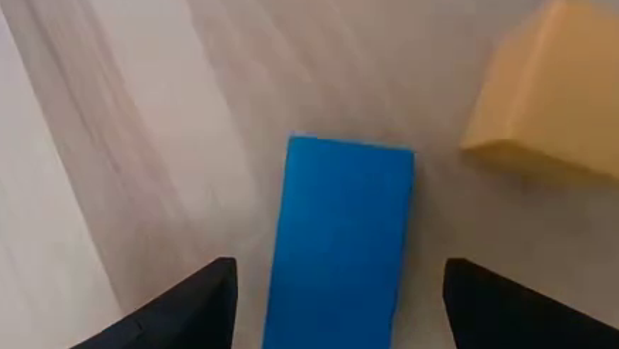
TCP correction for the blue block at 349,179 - 0.1 centimetres right, 2.6 centimetres up
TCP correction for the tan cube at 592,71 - 4.5 centimetres right, 5.0 centimetres up
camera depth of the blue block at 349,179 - 10.1 centimetres
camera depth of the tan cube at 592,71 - 8.5 centimetres
